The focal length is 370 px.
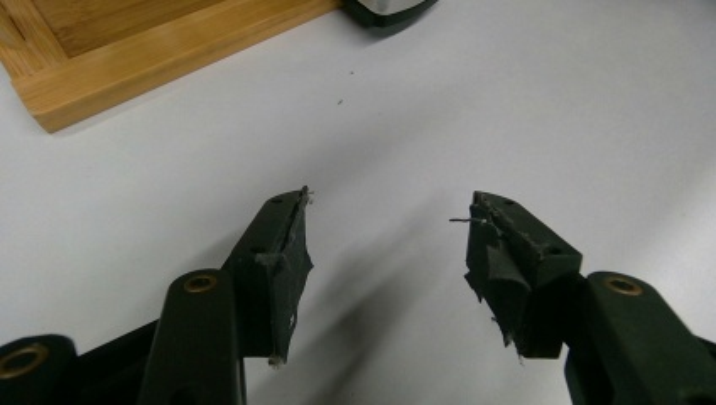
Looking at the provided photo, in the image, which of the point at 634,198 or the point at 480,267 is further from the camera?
the point at 634,198

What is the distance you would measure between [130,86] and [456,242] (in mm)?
141

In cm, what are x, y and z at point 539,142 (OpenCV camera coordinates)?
(8.4, -2.7, 16.6)

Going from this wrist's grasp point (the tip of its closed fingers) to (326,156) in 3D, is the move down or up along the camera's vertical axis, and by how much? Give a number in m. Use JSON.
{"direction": "up", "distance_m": 0.025}

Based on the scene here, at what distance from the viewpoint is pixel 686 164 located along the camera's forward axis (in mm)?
172

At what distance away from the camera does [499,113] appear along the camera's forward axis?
0.170 m

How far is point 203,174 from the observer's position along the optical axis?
0.138 meters

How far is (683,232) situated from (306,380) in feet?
0.546

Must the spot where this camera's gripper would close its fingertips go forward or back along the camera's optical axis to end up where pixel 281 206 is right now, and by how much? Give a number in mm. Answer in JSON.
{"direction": "back", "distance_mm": 21}

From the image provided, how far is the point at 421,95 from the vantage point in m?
0.168

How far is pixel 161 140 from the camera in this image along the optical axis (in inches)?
5.56

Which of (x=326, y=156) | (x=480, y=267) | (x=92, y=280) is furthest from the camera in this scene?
(x=326, y=156)

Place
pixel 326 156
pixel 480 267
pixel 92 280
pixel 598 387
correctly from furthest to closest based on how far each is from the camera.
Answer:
pixel 326 156, pixel 92 280, pixel 480 267, pixel 598 387

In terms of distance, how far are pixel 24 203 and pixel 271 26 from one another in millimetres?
118

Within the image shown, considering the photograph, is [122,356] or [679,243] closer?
[122,356]

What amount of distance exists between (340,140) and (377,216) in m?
0.037

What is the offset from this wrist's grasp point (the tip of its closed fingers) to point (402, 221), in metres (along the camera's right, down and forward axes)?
(0.007, 0.001, 0.028)

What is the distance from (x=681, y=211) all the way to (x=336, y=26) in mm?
179

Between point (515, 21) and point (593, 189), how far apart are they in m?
0.103

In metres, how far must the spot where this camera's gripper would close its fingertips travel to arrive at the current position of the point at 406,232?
0.028

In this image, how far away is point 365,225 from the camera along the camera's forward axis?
13.7 centimetres

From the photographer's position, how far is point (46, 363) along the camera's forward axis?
0.176ft

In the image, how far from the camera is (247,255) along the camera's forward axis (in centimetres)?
7.1

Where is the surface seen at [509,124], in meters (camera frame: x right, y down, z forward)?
(0.071, -0.036, 0.168)

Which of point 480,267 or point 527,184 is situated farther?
point 527,184

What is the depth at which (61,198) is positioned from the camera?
12.7 cm

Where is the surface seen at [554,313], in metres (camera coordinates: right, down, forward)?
(0.039, 0.022, 0.072)
